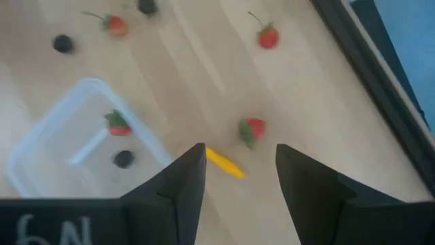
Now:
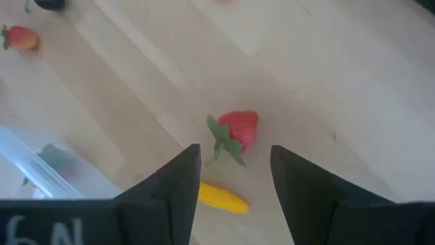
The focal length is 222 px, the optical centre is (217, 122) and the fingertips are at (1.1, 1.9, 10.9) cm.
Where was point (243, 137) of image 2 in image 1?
[257, 134]
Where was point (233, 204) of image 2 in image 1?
[239, 172]
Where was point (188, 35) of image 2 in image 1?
[235, 62]
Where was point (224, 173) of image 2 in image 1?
[236, 153]
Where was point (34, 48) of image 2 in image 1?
[122, 34]
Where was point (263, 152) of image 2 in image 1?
[265, 144]
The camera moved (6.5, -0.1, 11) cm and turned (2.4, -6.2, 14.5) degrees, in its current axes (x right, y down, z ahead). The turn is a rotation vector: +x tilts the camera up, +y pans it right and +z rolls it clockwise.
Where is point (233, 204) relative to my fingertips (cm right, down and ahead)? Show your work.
In image 1: (239, 172)
Lens distortion: small
Without the rotation = (239, 172) rotated by (-2.4, 6.2, -14.5) degrees = (277, 172)
Parallax in x = 277 - 233 = 44 px
Pixels from centre = 277 - 217 = 60 px
Depth = (focal length * move right - pixels from centre * move ahead) / parallax = (222 * 6.5 - 60 * 11) / 44 = (1443 - 660) / 44 = 783 / 44 = 17.8 cm
Right of the camera = (x - centre x) * depth / focal length = (233 - 217) * 17.8 / 222 = 1.3 cm
Down from the camera = (y - centre y) * depth / focal length = (204 - 122) * 17.8 / 222 = 6.6 cm
Offset = (right, down, depth) - fingertips = (1.3, 6.6, 17.8) - (1.1, 1.9, 10.9) = (0.2, 4.7, 6.9) cm
Is that point where the fingertips would close? no
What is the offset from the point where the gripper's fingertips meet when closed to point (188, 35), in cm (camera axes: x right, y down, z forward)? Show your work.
In image 1: (235, 62)
Lens distortion: small
Without the rotation = (235, 62) rotated by (-2.4, 6.2, -14.5) degrees = (244, 66)
Parallax in x = 244 - 188 = 56 px
Pixels from centre = 244 - 217 = 27 px
Depth = (focal length * move right - pixels from centre * move ahead) / parallax = (222 * 6.5 - 27 * 11) / 56 = (1443 - 297) / 56 = 1146 / 56 = 20.5 cm
Right of the camera = (x - centre x) * depth / focal length = (188 - 217) * 20.5 / 222 = -2.7 cm
Down from the camera = (y - centre y) * depth / focal length = (35 - 122) * 20.5 / 222 = -8.0 cm
Offset = (right, down, depth) - fingertips = (-2.7, -8.0, 20.5) - (1.1, 1.9, 10.9) = (-3.8, -9.9, 9.6) cm
Is that point where the fingertips would close? no
